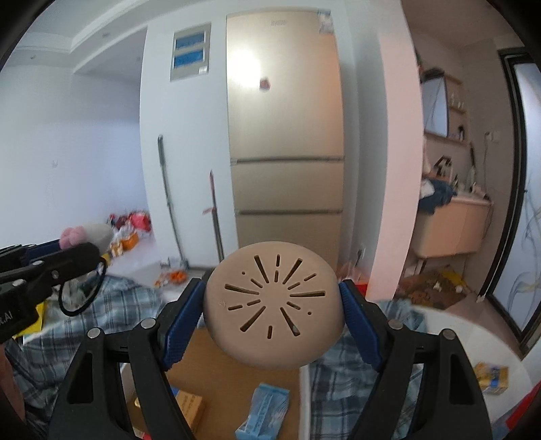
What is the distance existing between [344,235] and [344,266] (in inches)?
10.41

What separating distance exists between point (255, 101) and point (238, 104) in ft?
0.259

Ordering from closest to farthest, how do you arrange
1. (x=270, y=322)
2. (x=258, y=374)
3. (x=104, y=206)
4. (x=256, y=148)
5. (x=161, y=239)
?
(x=270, y=322)
(x=258, y=374)
(x=256, y=148)
(x=161, y=239)
(x=104, y=206)

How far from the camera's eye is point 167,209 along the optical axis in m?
1.589

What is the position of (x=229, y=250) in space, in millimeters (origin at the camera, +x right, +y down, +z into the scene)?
(-331, 197, 1667)

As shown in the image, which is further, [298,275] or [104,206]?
[104,206]

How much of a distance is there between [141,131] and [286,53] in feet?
4.329

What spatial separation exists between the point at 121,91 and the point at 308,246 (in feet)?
11.543

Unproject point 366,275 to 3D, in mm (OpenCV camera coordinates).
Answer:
(623, 314, 1209)

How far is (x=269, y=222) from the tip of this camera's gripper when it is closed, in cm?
87.5

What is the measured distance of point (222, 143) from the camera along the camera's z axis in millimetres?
1366

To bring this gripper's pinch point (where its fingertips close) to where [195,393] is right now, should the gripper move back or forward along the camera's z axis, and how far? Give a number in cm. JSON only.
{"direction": "forward", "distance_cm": 7.1}

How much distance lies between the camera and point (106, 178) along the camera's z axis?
2.241 meters

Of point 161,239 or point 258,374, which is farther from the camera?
point 161,239

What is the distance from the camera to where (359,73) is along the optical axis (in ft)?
3.411

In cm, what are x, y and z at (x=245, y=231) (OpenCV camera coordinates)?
(-12.1, 2.6, 103.2)

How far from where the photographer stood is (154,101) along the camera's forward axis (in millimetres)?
1258

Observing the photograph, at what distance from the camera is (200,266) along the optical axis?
5.823ft

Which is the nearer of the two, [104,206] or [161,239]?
[161,239]

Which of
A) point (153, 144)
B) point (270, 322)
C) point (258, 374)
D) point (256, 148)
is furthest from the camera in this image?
point (153, 144)

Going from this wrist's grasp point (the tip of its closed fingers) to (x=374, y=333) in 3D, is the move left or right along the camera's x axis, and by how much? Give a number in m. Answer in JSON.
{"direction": "right", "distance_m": 0.041}

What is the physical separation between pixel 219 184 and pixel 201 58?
3.350ft

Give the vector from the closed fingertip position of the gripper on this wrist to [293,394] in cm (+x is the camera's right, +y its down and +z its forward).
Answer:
(3.1, 18.4, 7.5)

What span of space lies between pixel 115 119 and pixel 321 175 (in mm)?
3175

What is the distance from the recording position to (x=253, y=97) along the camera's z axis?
79.5 cm

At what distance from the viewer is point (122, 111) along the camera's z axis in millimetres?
2280

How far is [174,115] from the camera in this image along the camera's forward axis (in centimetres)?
130.3
